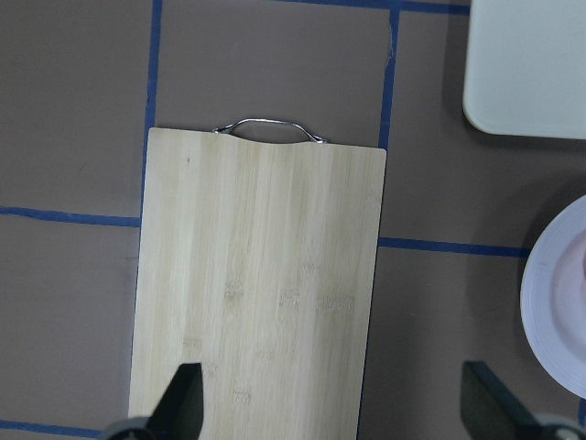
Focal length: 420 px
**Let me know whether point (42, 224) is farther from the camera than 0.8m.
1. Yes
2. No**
2

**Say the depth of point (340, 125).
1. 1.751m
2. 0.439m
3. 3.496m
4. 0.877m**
2

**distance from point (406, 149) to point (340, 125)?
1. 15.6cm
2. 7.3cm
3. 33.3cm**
2

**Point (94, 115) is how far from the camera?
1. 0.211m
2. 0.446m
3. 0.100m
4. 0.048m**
2

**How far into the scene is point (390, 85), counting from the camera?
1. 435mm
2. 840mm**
1

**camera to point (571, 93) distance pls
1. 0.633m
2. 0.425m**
2

